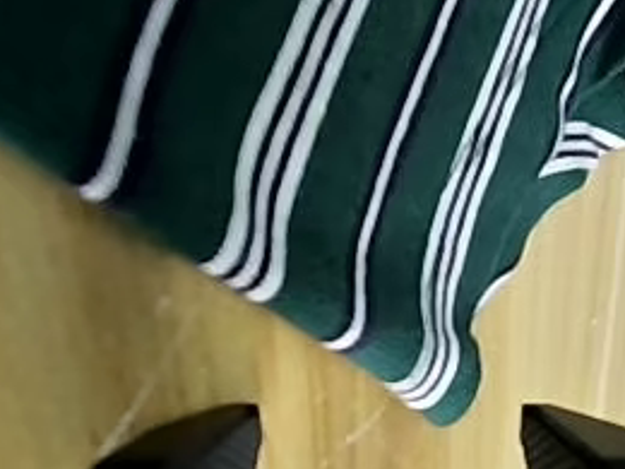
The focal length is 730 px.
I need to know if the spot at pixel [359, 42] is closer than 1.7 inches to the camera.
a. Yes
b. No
b. No
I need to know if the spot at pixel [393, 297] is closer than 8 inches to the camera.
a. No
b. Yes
b. Yes
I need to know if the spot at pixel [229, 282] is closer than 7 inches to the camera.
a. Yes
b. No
a. Yes
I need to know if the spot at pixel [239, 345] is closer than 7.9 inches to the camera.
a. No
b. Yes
b. Yes
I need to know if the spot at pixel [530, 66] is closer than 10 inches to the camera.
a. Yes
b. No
a. Yes
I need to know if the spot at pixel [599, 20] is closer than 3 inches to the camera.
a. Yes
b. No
b. No
